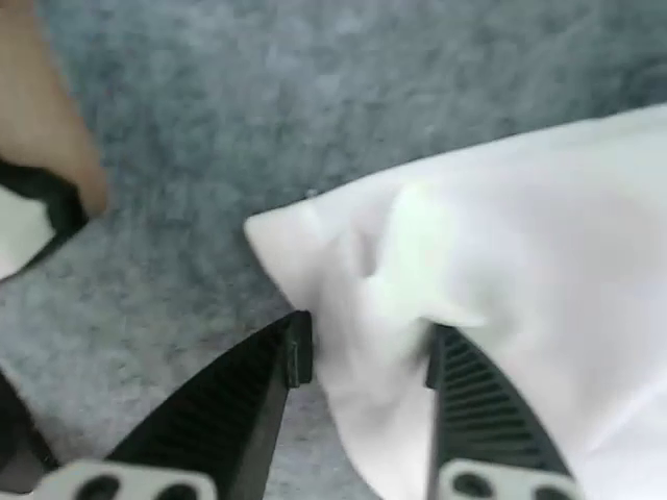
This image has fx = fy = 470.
| the point at (199, 409) compared to the point at (144, 304), nearer | point at (199, 409) |
| the white shirt @ (490, 314) range from camera (m) | 0.11 |
| the point at (157, 24) z distance from camera (m) | 0.08 |
| camera-to-point at (642, 357) distance (m) | 0.11 |
